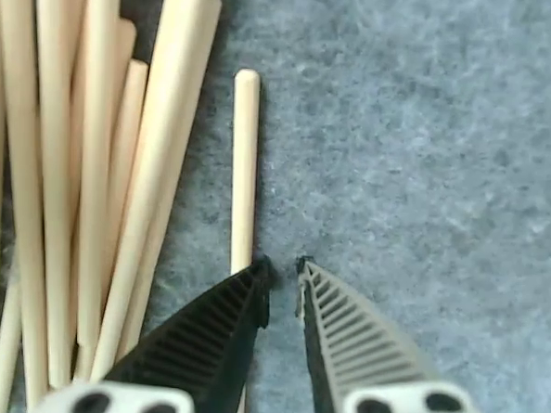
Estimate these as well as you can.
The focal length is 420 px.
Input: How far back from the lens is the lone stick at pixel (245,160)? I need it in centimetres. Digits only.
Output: 10.2
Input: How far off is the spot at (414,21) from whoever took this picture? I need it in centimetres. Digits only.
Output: 8.9
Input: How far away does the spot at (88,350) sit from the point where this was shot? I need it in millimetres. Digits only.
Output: 128
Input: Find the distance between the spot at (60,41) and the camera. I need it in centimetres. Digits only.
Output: 8.8
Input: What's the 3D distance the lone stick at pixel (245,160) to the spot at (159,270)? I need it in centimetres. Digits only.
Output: 4.4
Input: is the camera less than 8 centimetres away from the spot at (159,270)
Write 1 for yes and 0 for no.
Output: 0
